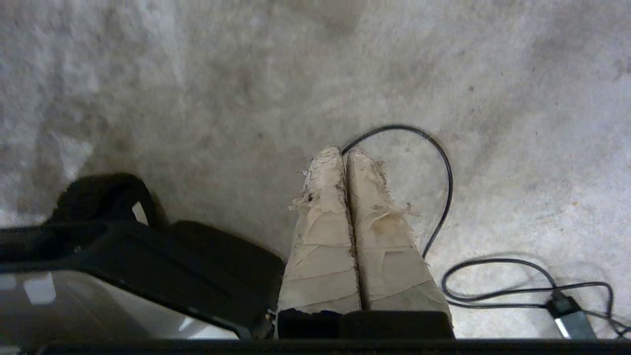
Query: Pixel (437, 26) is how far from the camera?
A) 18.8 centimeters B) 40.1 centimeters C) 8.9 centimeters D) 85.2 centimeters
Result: B)
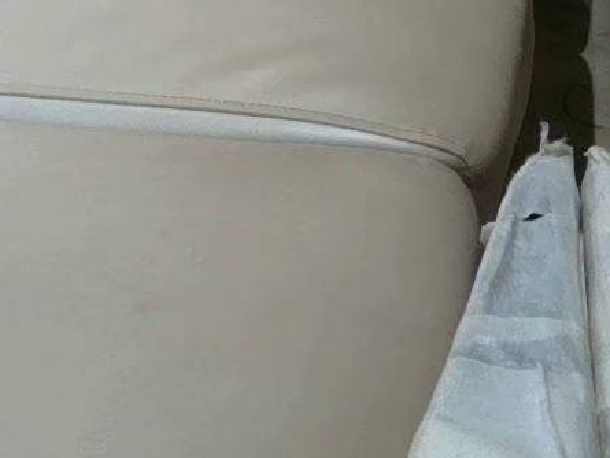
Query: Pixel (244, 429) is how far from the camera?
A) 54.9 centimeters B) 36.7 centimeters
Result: B)
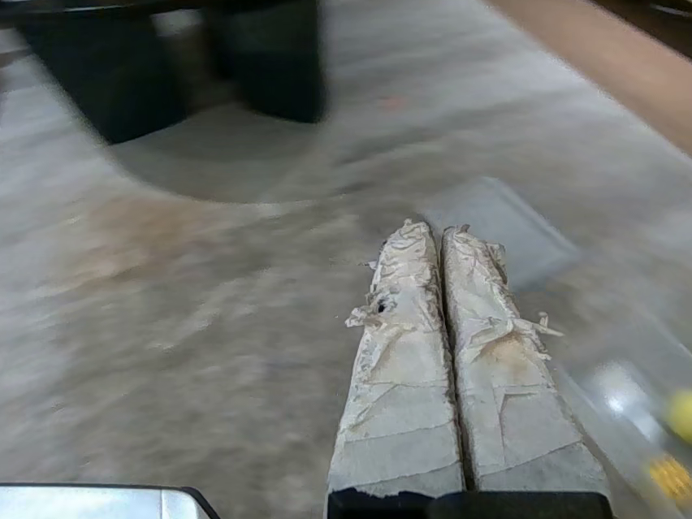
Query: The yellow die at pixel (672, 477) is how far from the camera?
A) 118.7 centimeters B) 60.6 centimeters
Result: B)
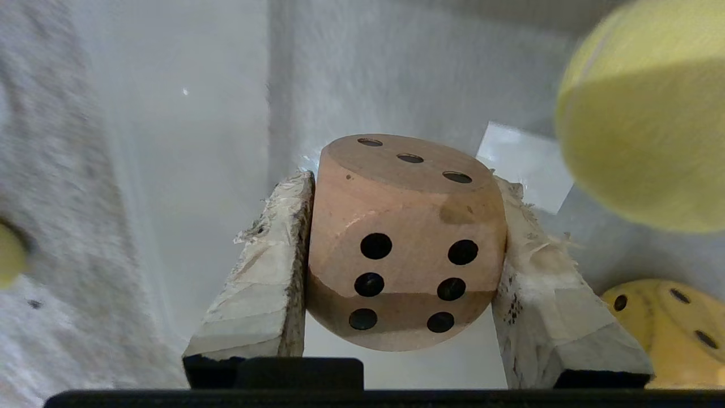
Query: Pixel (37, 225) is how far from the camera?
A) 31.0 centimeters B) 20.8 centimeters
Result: A)
